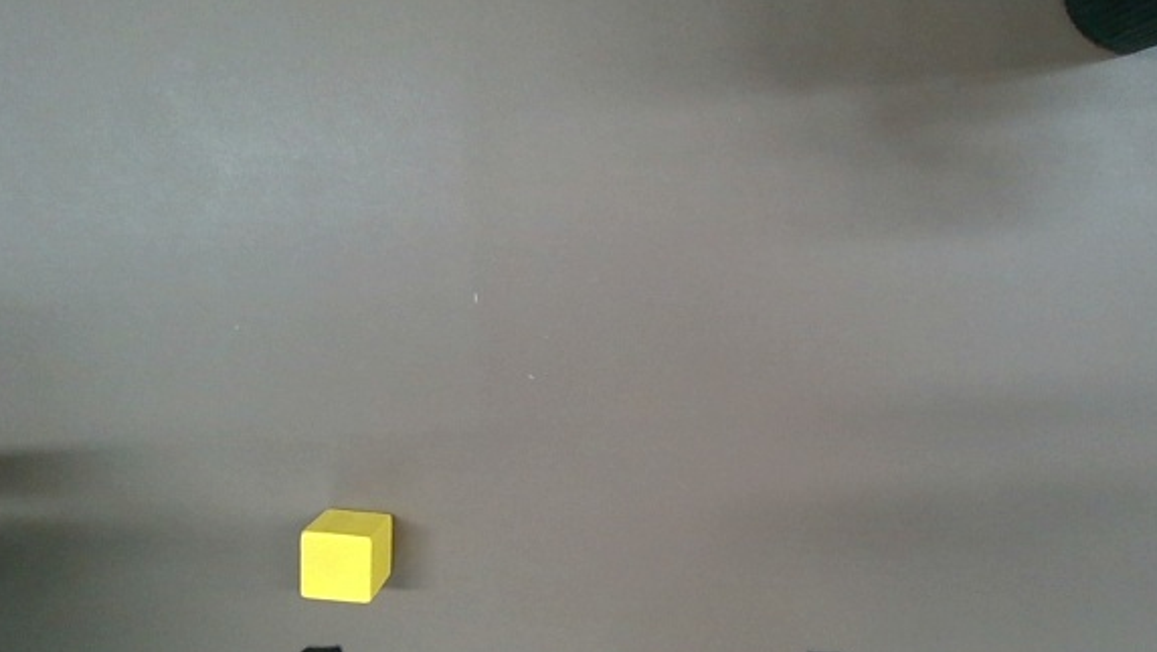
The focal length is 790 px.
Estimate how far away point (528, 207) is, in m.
0.54
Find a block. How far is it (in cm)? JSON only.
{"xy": [348, 545], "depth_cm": 53.3}
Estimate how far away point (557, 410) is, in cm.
56.6
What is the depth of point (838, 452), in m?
0.57
